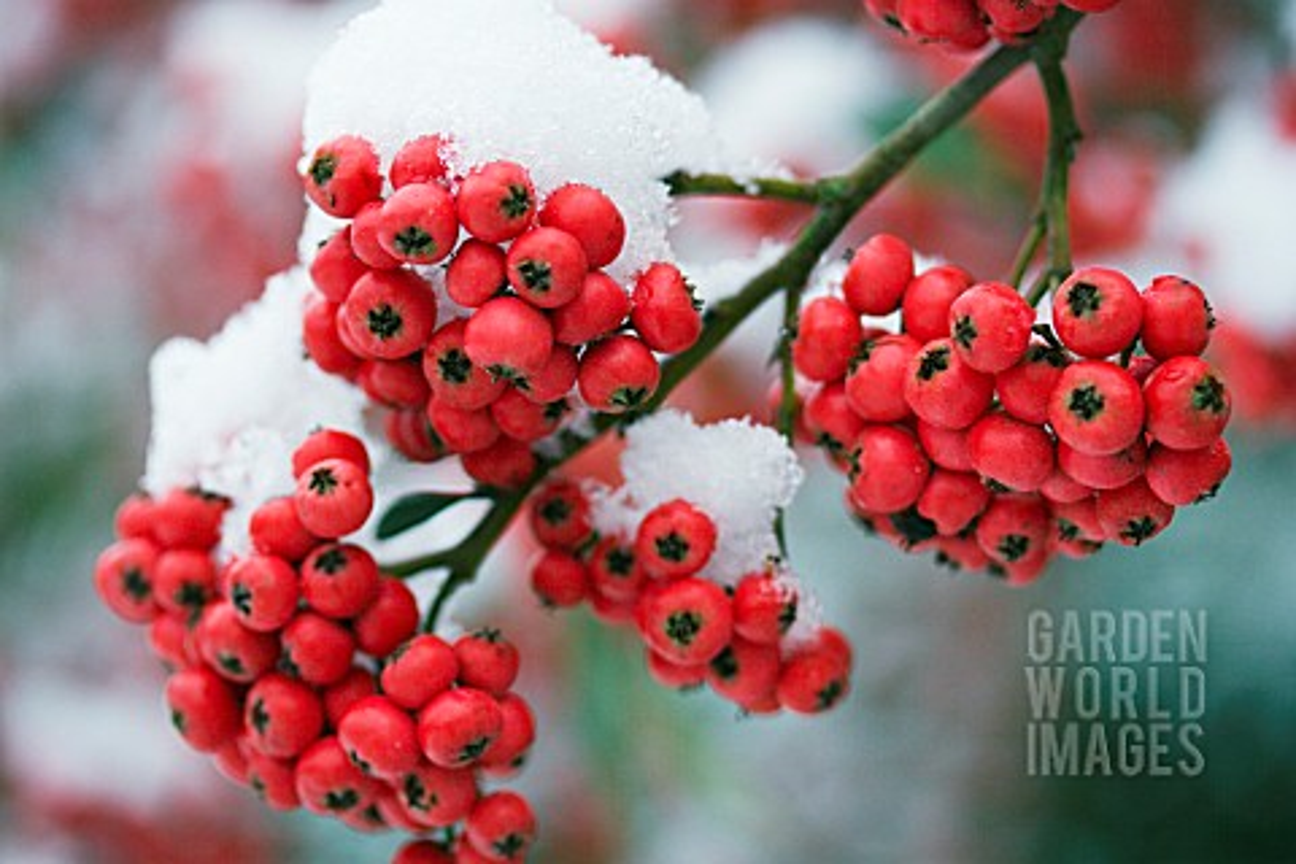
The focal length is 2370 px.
I'm checking: the cluster of red berry @ [1011, 409] further than 10 cm from the camera? Answer yes or no.
Answer: Yes
Quick one: depth of the snow cap on berry @ [708, 484]?
Answer: 20.3 cm
Has the green leaf got more than 50 cm of space between it and the camera? Answer yes or no.
Answer: No
i need the depth for the branch @ [754, 290]
Answer: 20.6 cm
what depth is the red berry @ [1097, 409] at
Answer: 17.5 cm
